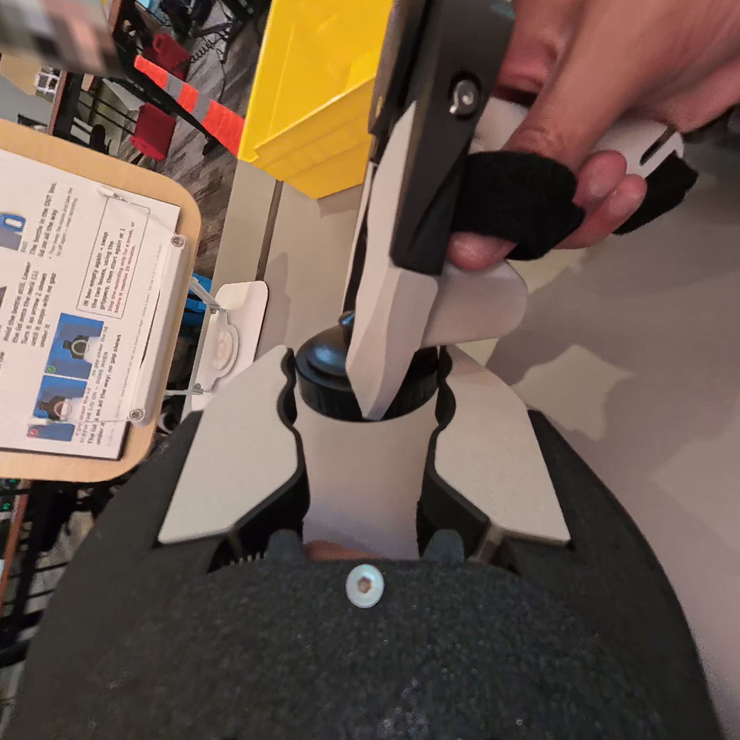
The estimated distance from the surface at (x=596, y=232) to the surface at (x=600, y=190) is 1.9 centimetres.
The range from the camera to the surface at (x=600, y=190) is 10.2 centimetres.
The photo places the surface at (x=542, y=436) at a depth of 8.1 centimetres.
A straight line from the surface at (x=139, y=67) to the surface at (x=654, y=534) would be 213.0 centimetres long.
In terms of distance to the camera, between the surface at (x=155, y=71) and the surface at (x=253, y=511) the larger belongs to the surface at (x=155, y=71).
